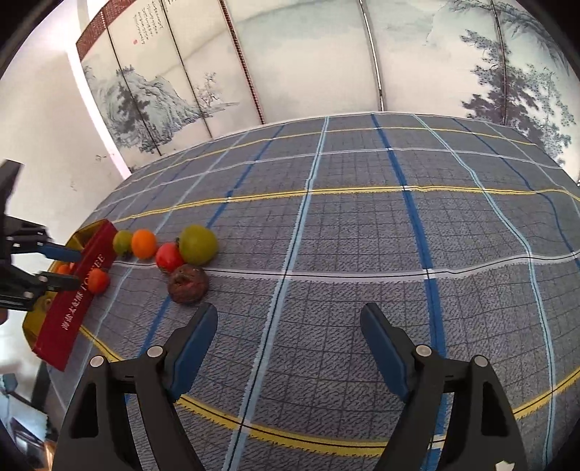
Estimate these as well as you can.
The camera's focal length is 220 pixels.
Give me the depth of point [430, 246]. approx. 14.6 cm
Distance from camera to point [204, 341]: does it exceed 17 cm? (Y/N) N
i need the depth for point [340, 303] approx. 13.6 cm
